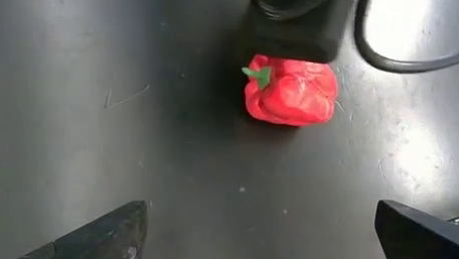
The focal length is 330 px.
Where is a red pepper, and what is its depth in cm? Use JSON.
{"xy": [291, 89], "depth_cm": 25.1}
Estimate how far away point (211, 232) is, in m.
0.268
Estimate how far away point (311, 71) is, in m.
0.258
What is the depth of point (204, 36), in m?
0.302
